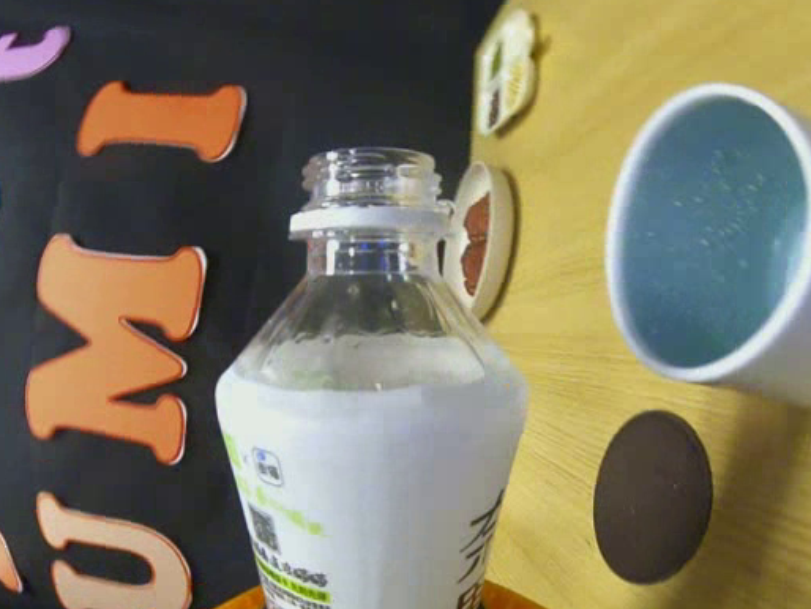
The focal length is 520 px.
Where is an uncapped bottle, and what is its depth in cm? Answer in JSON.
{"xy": [371, 489], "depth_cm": 8.0}
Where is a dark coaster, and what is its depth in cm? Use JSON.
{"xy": [652, 497], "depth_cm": 20.6}
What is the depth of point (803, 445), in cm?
12.8
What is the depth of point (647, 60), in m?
0.28
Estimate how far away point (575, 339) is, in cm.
32.7
